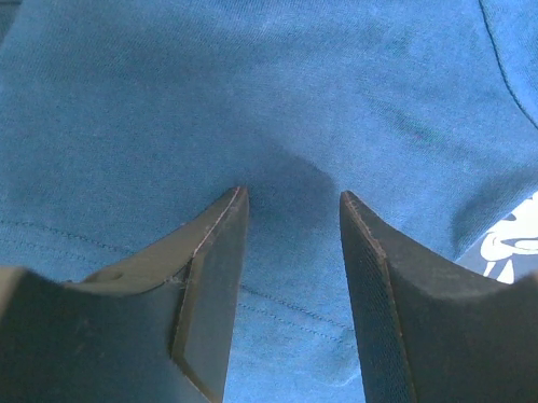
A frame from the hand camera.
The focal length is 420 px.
Q: lateral offset of the navy cloth at (x=427, y=50) from the end effector's fingertips. right by 2.0 inches
How far does the camera sit from the navy cloth at (x=427, y=50)? around 6.1 inches
